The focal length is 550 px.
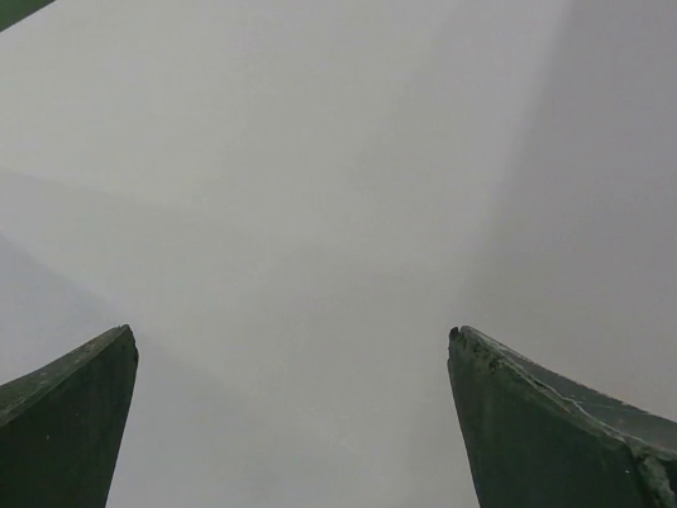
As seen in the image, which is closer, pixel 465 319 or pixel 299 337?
pixel 465 319

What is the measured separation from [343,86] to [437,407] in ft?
1.471

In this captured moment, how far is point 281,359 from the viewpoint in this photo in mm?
794

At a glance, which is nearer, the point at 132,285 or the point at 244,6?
the point at 244,6

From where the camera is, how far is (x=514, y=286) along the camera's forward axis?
0.710m

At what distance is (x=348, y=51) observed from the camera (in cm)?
67.7

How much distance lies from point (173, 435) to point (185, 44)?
0.593 m

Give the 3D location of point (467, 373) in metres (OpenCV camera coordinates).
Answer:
(0.031, 0.029, 0.134)

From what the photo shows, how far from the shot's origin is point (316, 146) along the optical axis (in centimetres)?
71.2

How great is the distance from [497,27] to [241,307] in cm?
48.5

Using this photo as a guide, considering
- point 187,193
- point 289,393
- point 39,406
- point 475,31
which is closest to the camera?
point 39,406

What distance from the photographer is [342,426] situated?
80.3 cm

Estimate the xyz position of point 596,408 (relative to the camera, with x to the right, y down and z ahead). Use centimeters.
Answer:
(4.2, 2.5, 9.2)

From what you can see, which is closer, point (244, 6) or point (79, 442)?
point (79, 442)

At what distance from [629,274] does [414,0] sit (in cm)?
41.3

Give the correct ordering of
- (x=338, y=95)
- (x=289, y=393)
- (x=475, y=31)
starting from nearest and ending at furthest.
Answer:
(x=475, y=31) < (x=338, y=95) < (x=289, y=393)

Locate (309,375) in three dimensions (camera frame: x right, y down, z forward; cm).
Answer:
(-4.3, 17.8, 79.3)

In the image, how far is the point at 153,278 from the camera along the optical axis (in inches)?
31.47

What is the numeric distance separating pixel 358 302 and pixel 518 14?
1.290ft

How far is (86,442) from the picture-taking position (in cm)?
10.9

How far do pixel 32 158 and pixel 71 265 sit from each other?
169 mm

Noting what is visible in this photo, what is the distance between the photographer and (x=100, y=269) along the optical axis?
812 millimetres

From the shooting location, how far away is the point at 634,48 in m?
0.625
